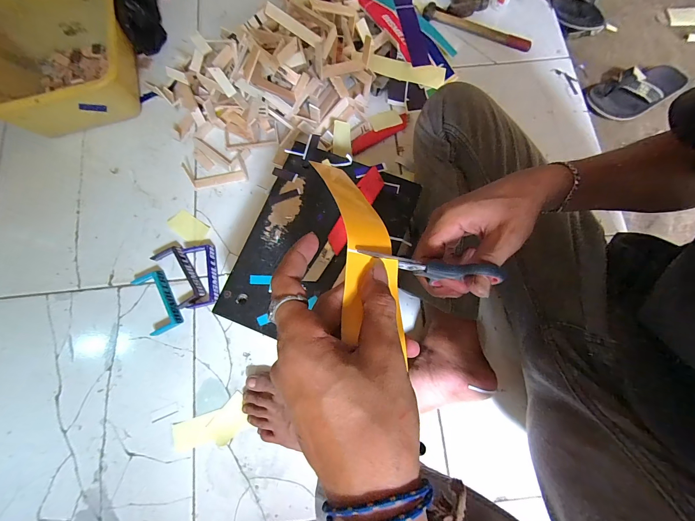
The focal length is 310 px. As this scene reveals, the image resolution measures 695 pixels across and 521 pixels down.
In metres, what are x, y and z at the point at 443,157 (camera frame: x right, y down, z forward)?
(0.153, -0.163, 0.491)

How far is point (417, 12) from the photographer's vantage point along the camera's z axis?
657mm

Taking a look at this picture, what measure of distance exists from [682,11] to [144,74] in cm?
140.7

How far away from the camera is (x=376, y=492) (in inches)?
5.17

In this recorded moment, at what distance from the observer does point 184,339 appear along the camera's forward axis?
0.535m

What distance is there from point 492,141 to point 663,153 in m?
0.200

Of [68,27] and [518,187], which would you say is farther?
[68,27]

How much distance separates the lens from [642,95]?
72.9 centimetres

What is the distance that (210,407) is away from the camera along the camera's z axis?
0.509m

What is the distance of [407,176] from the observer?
23.45 inches

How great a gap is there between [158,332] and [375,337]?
49.9 cm

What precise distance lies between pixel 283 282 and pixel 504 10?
84.4 centimetres

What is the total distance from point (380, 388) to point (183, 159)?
629mm

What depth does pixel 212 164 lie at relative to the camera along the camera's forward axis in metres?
0.604

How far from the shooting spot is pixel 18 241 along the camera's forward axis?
1.866 ft

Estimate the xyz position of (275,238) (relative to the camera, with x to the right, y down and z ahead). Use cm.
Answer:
(-10.1, -3.1, 43.3)

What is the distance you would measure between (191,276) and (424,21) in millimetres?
700

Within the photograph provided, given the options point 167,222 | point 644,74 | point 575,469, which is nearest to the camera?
point 575,469

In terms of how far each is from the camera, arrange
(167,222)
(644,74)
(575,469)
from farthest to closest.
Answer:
1. (644,74)
2. (167,222)
3. (575,469)

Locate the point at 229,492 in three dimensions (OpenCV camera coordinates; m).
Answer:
(-0.186, 0.364, 0.485)

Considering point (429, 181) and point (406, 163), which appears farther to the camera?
point (406, 163)

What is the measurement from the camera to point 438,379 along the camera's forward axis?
45.6 centimetres

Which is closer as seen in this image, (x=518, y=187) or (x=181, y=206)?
(x=518, y=187)
